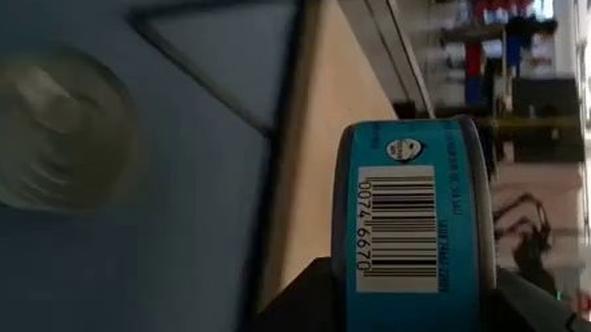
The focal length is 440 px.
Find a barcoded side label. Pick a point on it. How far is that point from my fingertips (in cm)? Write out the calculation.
Where the fingertips would meet: pixel (395, 275), depth ≈ 10.9 cm
Barcoded side label: pixel (399, 238), depth ≈ 9.1 cm
Forward = object depth - fingertip depth = 9.1 - 10.9 = -1.8 cm
Right of the fingertips ≈ -0.1 cm
Down from the fingertips ≈ -1.1 cm
Straight-line distance = sqrt(forward^2 + right^2 + down^2) = sqrt((-1.8)^2 + (-0.1)^2 + (-1.1)^2) = 2.1 cm
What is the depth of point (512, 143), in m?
2.845
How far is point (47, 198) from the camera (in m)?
0.213
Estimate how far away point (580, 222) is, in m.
3.901
